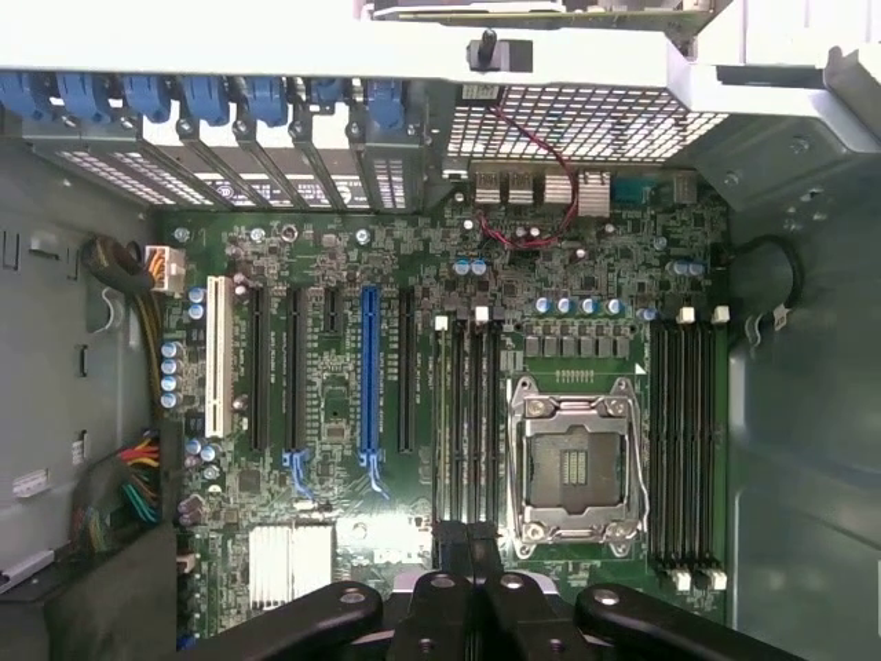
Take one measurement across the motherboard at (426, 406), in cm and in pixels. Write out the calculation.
Real size ≈ 32.0 cm
Edge pixels: (168, 415), (725, 397)
Size in pixels = √((725 − 168)² + (415 − 397)²) = 557 px
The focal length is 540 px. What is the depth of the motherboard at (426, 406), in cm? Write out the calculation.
Distance from the camera = focal length × real size / size in pixels = 540 × 32.0 / 557 = 31.0 cm
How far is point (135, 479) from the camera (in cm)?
26.2
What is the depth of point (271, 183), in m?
0.255
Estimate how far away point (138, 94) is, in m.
0.182
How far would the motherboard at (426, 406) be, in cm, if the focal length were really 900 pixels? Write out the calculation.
Distance from the camera = focal length × real size / size in pixels = 900 × 32.0 / 557 = 51.7 cm
